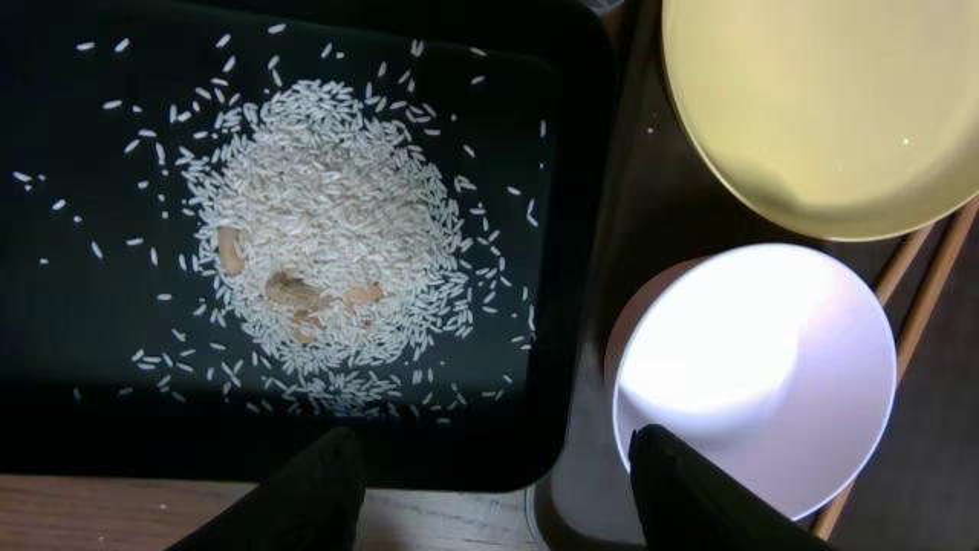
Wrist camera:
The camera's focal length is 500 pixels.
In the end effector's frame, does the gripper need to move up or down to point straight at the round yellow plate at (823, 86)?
In the gripper's own frame, pointing straight at the round yellow plate at (823, 86) requires the gripper to move up.
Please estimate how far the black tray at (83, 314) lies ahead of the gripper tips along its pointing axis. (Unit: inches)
The black tray at (83, 314) is 4.1 inches ahead.
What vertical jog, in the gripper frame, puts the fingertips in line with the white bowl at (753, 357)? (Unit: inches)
For the arm to point straight at the white bowl at (753, 357), its up/down shift in the tool frame is 2.7 inches down.
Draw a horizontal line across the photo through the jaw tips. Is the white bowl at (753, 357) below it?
No.
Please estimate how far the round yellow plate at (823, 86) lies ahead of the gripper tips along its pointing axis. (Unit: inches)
The round yellow plate at (823, 86) is 6.7 inches ahead.
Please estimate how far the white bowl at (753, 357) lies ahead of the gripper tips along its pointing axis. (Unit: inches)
The white bowl at (753, 357) is 5.0 inches ahead.
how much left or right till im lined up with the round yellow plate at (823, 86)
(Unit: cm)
Best guess: 15.2 centimetres right.
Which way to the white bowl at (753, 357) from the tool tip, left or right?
That's right.
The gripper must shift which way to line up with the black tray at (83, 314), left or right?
Left, that's it.
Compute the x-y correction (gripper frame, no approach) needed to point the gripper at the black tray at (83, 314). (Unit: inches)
The alignment correction needed for the black tray at (83, 314) in gripper coordinates is 6.7 inches left and 1.3 inches down.
